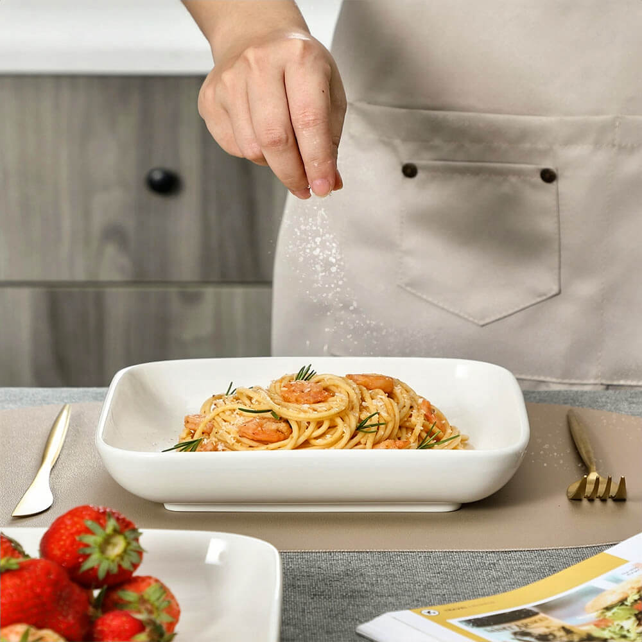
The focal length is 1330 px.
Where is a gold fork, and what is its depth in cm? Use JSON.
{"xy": [593, 477], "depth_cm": 78.5}
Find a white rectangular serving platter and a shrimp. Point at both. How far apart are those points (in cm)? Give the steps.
White rectangular serving platter: at (311, 472), depth ≈ 74.1 cm
Shrimp: at (265, 429), depth ≈ 81.8 cm
Gap across the image ≈ 3.4 cm
Depth gap = 81.8 − 74.1 = 7.7 cm
Total distance = √(gap across the image² + depth gap²) = √(3.4² + 7.7²) = 8.4 cm
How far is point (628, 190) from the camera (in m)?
1.07
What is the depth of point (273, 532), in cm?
74.7
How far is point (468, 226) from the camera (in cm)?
109.9
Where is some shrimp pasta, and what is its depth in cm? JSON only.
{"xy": [321, 417], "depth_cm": 81.7}
